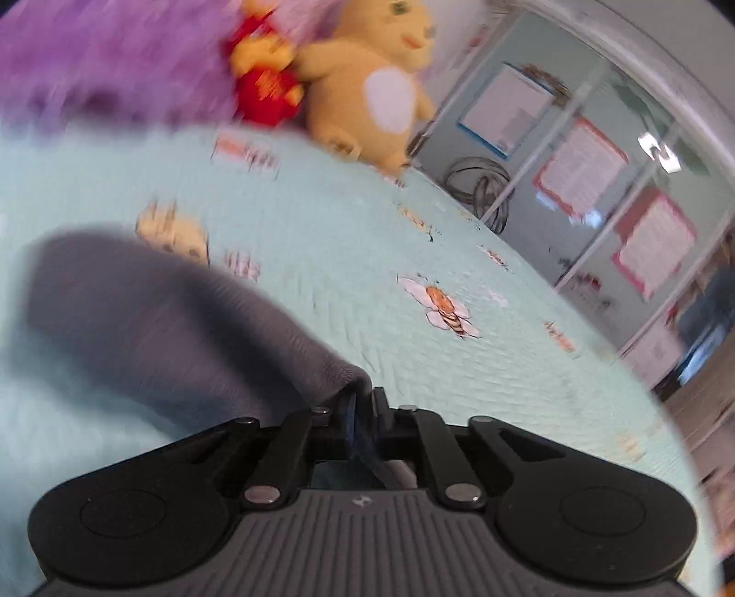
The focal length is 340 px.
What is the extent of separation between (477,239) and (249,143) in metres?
0.732

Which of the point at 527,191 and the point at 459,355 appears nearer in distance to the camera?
the point at 459,355

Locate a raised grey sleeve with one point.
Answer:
(175,322)

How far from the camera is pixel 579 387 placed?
585 millimetres

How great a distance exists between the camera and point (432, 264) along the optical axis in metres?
0.577

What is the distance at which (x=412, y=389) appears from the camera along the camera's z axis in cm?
29.9

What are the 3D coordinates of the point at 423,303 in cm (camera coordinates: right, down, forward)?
(7.9, -1.1, 44.0)

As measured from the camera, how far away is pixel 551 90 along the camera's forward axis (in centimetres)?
159.9

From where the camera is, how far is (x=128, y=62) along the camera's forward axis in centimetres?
27.0

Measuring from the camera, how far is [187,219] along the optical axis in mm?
287

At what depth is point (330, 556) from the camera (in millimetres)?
44

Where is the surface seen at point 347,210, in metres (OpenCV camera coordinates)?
(-0.023, -0.162, 0.532)

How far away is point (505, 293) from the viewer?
2.364ft

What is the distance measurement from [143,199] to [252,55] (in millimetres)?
477

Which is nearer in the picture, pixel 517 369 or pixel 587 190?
pixel 517 369

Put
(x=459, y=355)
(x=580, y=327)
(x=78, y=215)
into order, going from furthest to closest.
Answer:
(x=580, y=327), (x=459, y=355), (x=78, y=215)

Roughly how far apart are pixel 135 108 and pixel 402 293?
42.5 centimetres

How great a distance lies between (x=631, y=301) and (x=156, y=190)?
7.982 feet
